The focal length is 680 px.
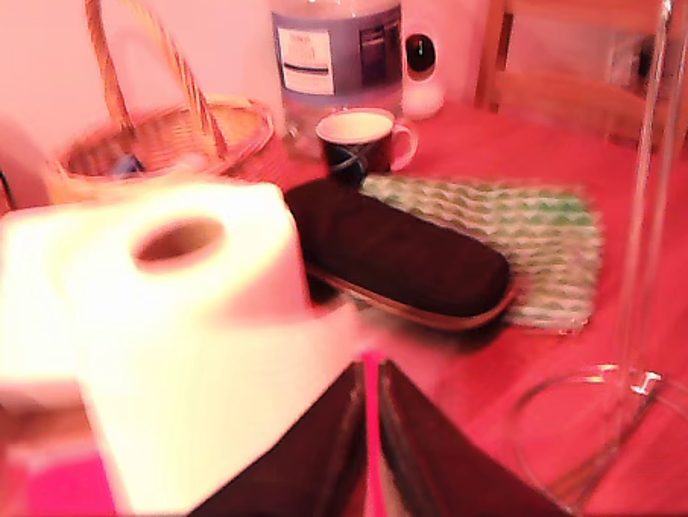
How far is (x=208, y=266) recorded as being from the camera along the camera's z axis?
0.245m

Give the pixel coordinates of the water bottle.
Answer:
(334, 5)

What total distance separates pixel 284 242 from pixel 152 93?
58.6 centimetres

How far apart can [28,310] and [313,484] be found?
17.54 inches

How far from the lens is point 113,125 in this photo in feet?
2.231

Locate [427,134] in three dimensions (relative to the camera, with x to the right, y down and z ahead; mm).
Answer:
(106, -156, 861)

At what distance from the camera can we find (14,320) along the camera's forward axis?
0.474 meters

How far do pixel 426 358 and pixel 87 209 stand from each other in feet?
0.942

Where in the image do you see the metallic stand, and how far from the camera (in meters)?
[644,318], 0.529 meters

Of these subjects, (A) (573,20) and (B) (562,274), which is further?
(A) (573,20)

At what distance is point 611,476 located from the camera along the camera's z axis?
1.373ft

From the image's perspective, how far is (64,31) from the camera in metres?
0.691

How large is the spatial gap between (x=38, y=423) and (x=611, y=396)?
391 mm

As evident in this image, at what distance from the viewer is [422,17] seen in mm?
1002

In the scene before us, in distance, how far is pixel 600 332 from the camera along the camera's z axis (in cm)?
52.7

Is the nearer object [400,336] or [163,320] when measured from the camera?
[163,320]

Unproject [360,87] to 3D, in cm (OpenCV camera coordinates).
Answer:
(1.9, -19.9, 79.2)

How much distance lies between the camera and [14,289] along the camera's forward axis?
1.617 ft

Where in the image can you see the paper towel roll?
(204,333)

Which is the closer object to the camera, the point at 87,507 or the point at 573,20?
the point at 87,507
